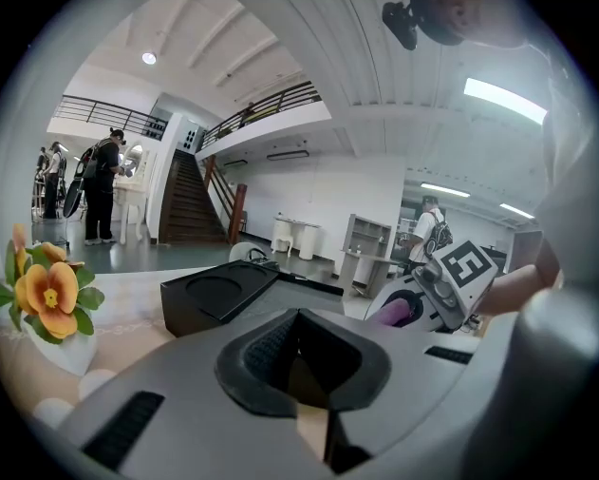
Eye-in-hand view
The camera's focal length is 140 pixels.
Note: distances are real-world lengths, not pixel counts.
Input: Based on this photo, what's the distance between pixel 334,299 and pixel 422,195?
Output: 451.3 cm
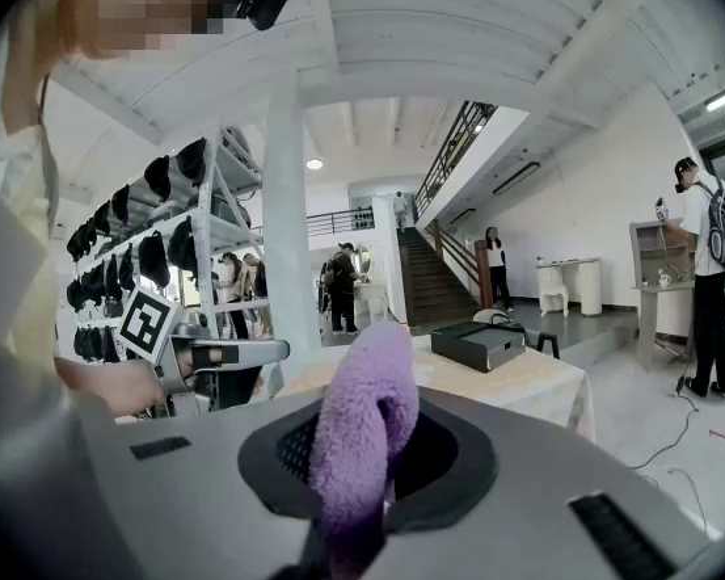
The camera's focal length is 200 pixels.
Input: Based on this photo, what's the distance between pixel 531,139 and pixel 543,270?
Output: 196.4 cm
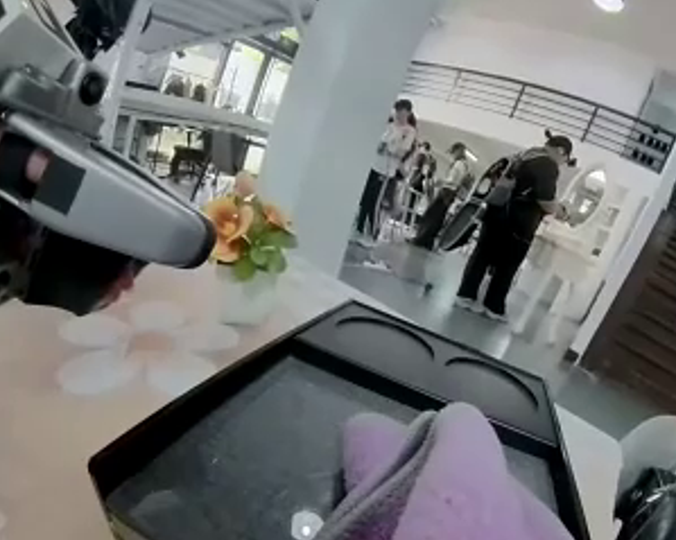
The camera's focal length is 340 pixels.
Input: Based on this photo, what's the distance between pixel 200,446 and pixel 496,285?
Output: 265.1 cm
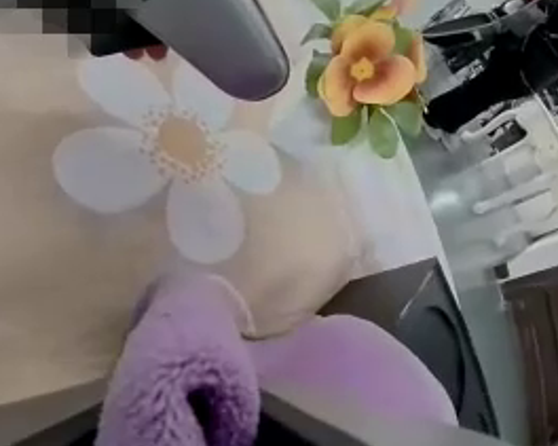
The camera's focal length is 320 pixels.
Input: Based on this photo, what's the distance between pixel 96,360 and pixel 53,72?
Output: 18.5 cm
